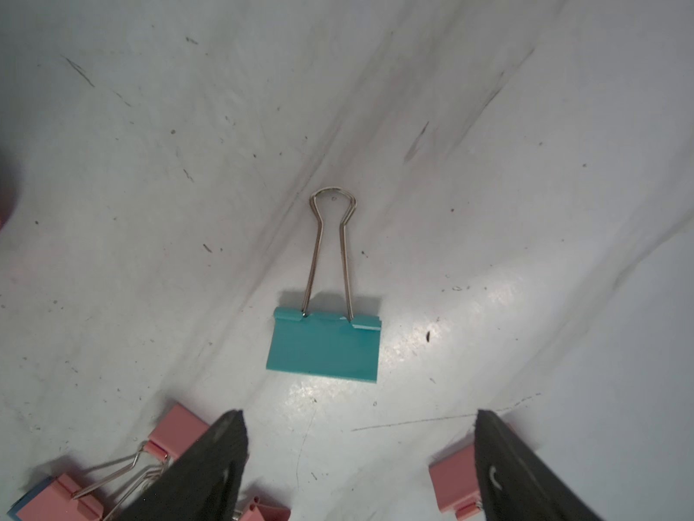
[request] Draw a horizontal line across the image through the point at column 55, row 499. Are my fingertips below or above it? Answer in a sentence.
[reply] In the image, the fingertips are above the point at column 55, row 499.
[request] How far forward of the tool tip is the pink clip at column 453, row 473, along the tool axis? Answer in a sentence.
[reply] The fingertips would come level with the pink clip at column 453, row 473 after a forward move of 0.026m.
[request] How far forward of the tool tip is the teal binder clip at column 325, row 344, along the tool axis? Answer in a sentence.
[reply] The fingertips would come level with the teal binder clip at column 325, row 344 after a forward move of 0.042m.
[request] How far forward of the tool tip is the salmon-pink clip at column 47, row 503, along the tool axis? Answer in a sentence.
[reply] The fingertips would come level with the salmon-pink clip at column 47, row 503 after a forward move of 0.025m.
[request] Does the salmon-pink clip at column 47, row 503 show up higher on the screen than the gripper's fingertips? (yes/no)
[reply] No.
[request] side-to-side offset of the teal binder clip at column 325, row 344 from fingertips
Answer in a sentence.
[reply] Measured left/right from the fingertips, the teal binder clip at column 325, row 344 sits 0.017m left.
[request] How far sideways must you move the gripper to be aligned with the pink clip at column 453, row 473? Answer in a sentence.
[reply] The TCP must translate sideways to align with the pink clip at column 453, row 473, by 0.047m right.
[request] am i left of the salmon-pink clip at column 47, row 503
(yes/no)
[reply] No.
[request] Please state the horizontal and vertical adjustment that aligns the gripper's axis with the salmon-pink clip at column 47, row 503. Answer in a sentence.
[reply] Aligning the claw with the salmon-pink clip at column 47, row 503 in the gripper's frame takes 0.176m left and 0.099m down.
